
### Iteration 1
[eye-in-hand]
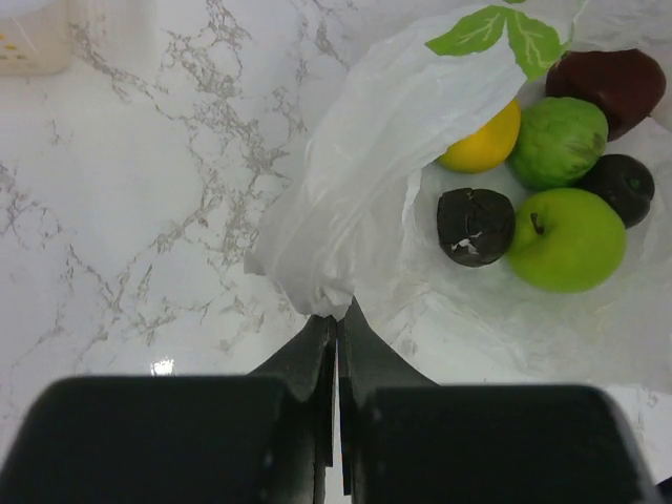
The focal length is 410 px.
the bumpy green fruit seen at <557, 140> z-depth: 309 mm

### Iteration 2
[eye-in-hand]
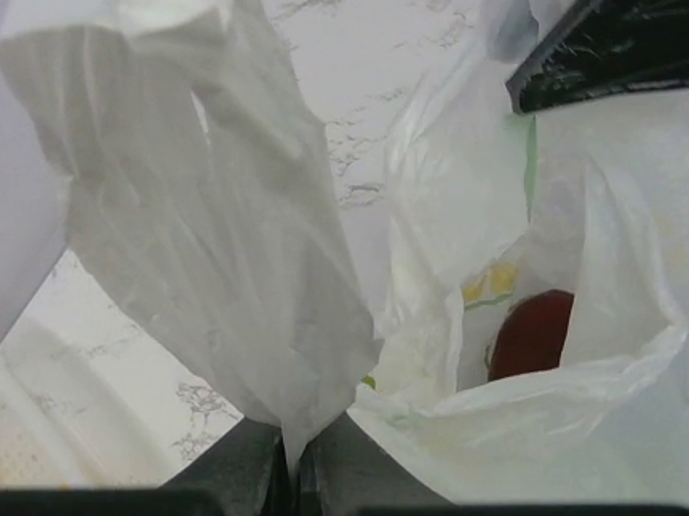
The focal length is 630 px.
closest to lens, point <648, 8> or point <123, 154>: Point <123, 154>
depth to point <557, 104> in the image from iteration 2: 208 mm
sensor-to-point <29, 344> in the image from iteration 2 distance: 606 mm
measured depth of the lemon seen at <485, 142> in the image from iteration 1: 295 mm
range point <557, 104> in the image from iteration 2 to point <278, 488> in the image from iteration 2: 169 mm
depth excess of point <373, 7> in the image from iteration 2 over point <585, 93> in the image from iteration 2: 437 mm
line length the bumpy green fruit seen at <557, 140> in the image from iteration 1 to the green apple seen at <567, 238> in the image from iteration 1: 79 mm
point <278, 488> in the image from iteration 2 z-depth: 79 mm
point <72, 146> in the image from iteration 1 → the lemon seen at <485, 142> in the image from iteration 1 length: 292 mm
